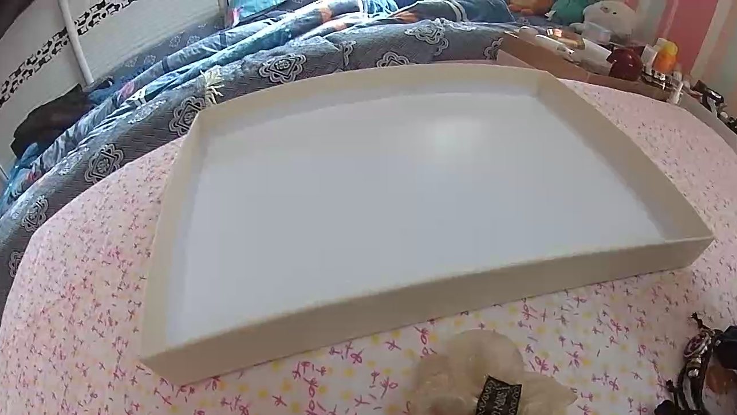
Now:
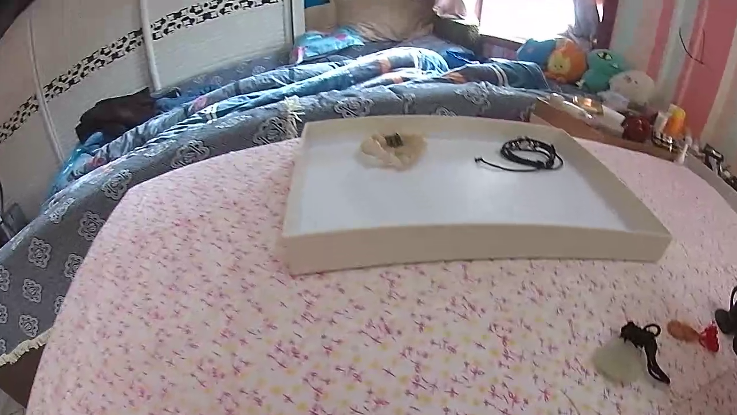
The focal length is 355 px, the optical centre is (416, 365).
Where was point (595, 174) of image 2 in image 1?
[598, 133]
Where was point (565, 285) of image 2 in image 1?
[577, 340]
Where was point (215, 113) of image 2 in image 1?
[144, 98]
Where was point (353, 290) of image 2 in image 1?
[260, 408]
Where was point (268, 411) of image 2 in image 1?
out of view
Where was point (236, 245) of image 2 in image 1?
[117, 330]
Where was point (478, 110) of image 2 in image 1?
[434, 51]
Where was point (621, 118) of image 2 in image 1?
[605, 52]
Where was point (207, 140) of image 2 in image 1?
[118, 141]
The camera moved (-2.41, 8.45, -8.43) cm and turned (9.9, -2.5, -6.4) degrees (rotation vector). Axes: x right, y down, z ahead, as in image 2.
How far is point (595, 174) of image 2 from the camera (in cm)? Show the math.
Match in image 1: (598, 133)
Lens distortion: too large to triangulate
Estimated depth ≈ 33.2 cm
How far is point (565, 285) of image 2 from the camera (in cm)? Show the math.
Match in image 1: (577, 340)
Lens distortion: too large to triangulate
Estimated depth ≈ 24.3 cm
